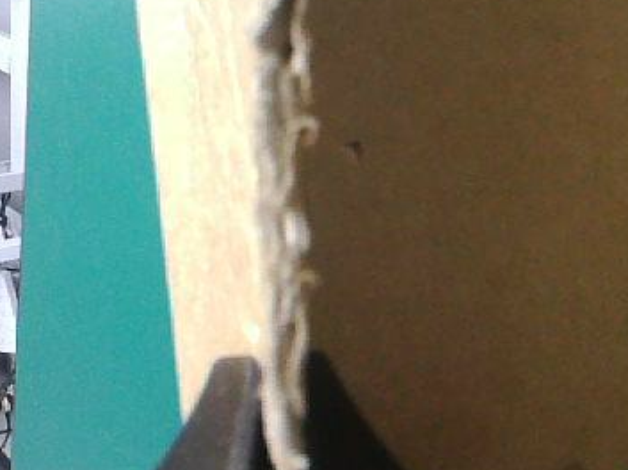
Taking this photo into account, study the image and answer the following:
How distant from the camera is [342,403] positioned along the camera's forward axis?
0.334 ft

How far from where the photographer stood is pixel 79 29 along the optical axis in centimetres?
52.6

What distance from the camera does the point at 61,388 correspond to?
24.90 inches

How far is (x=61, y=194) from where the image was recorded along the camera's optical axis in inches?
22.89

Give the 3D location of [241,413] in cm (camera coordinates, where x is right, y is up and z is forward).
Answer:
(-0.8, -2.0, 9.9)

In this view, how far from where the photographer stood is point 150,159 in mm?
490

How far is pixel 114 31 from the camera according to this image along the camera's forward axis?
0.494 meters

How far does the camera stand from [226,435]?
0.309ft

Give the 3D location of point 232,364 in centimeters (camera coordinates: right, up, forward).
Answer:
(-1.0, -1.6, 11.3)

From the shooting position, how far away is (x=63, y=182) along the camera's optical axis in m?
0.576

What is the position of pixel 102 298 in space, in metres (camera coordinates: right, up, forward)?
(-0.137, -0.041, 0.564)

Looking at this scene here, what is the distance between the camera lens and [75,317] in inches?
23.51
